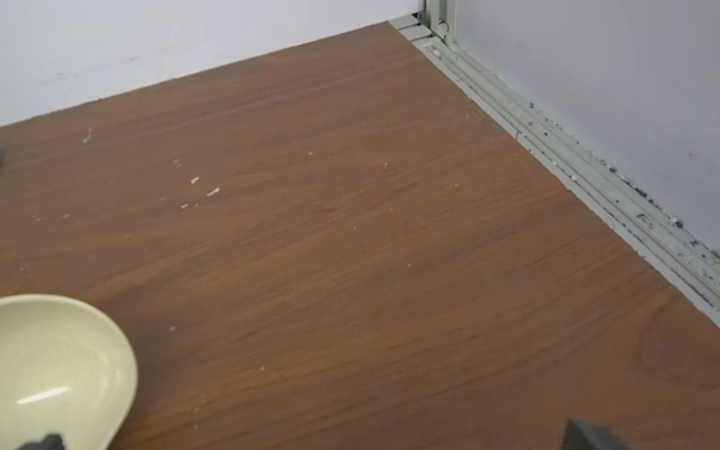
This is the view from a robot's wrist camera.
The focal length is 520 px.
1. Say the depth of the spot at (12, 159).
Approx. 41.9 centimetres
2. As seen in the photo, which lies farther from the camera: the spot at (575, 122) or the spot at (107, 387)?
The spot at (575, 122)
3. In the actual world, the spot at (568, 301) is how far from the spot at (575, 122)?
Approx. 18.5 centimetres
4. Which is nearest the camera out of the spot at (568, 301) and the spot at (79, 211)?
The spot at (568, 301)
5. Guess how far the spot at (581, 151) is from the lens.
Approx. 40.8 centimetres
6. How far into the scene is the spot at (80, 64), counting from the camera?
Approx. 44.8 centimetres
